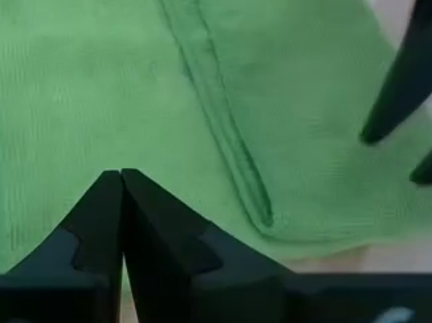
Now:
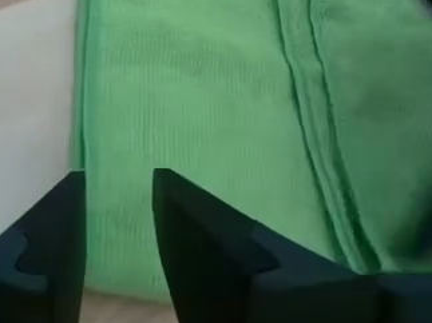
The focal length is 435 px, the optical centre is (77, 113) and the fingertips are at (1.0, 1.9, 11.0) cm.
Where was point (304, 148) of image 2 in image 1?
[204, 117]
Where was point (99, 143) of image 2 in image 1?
[1, 170]
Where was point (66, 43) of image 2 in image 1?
out of view
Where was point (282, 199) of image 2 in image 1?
[189, 171]
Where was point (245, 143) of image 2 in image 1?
[144, 128]
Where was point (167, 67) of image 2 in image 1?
[58, 78]
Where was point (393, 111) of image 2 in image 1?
[287, 54]
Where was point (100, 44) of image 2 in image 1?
out of view
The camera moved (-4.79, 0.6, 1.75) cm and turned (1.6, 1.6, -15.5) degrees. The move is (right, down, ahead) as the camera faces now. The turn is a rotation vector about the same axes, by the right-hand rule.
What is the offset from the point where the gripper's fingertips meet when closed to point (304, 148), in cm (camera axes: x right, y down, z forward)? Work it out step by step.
Match in image 1: (204, 117)
Lens distortion: small
Corrected for the turn = (204, 117) rotated by (-1.6, -1.6, 15.5) degrees = (184, 161)
Parallax in x = 184 - 304 = -120 px
Pixels from centre = 184 - 77 = 107 px
Depth = (focal length * move right - pixels from centre * move ahead) / parallax = (435 * (-4.79) - 107 * 1.75) / (-120) = (-2083.65 - 187.25) / (-120) = -2270.9 / (-120) = 18.9 cm
Right of the camera = (x - centre x) * depth / focal length = (304 - 77) * 18.9 / 435 = 9.9 cm
Down from the camera = (y - centre y) * depth / focal length = (148 - 113) * 18.9 / 435 = 1.5 cm
From the fingertips = (right, down, depth) - fingertips = (9.9, 1.5, 18.9) - (1.0, 1.9, 11.0) = (8.9, -0.4, 7.9) cm
Is that point where the fingertips would close? no
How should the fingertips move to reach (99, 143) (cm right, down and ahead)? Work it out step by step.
Match in image 1: (1, 170)
Lens distortion: small
Corrected for the turn = (1, 170) rotated by (-1.6, -1.6, 15.5) degrees = (-26, 158)
Parallax in x = -26 - 99 = -125 px
Pixels from centre = -26 - 77 = -103 px
Depth = (focal length * move right - pixels from centre * move ahead) / parallax = (435 * (-4.79) - (-103) * 1.75) / (-125) = (-2083.65 - (-180.25)) / (-125) = -1903.4 / (-125) = 15.2 cm
Right of the camera = (x - centre x) * depth / focal length = (99 - 77) * 15.2 / 435 = 0.8 cm
Down from the camera = (y - centre y) * depth / focal length = (143 - 113) * 15.2 / 435 = 1.0 cm
From the fingertips = (right, down, depth) - fingertips = (0.8, 1.0, 15.2) - (1.0, 1.9, 11.0) = (-0.2, -0.9, 4.2) cm
Is that point where the fingertips would close? no
